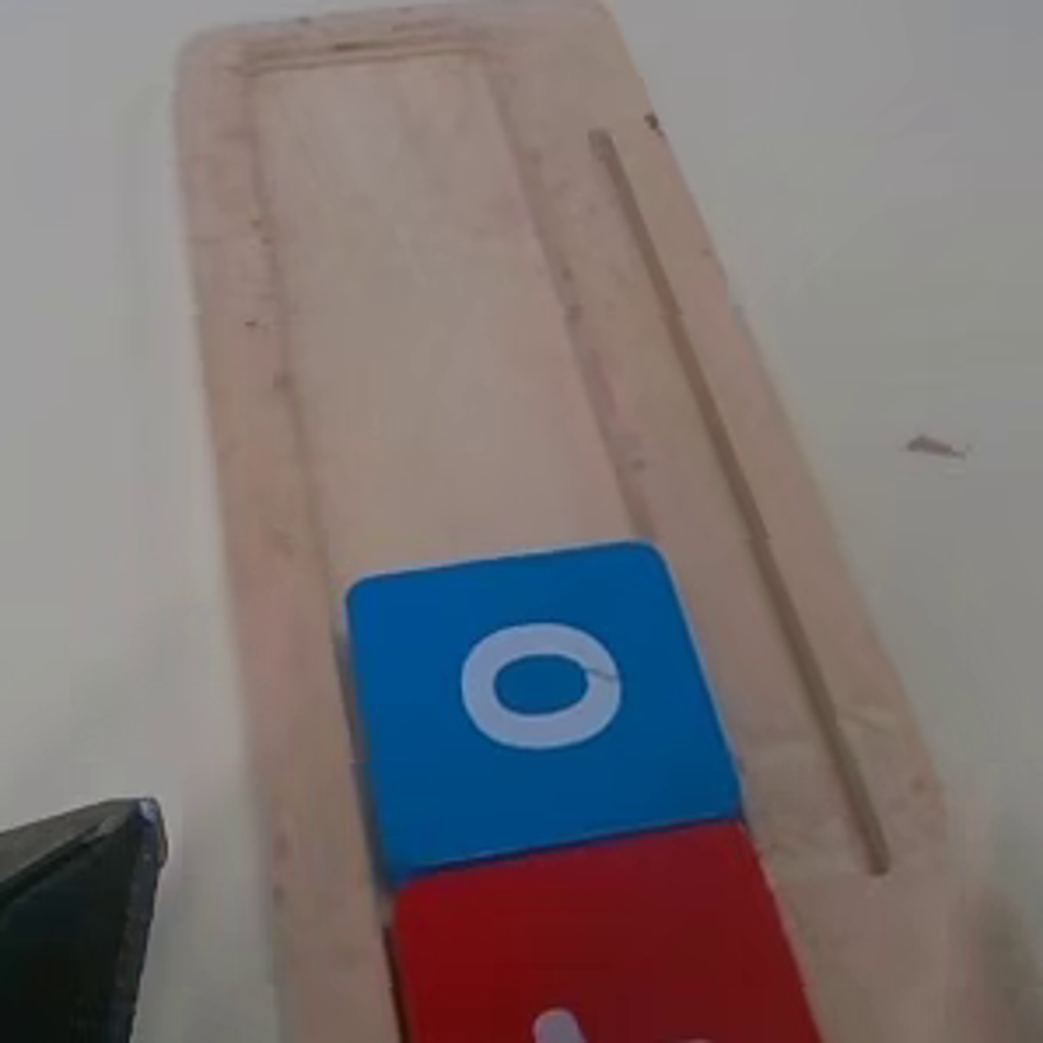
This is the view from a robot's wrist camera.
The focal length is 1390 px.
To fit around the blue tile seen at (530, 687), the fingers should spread 3.2 cm.
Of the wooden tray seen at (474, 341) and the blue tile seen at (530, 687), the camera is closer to the blue tile.
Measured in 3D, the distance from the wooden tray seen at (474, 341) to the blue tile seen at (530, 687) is 5.6 cm.
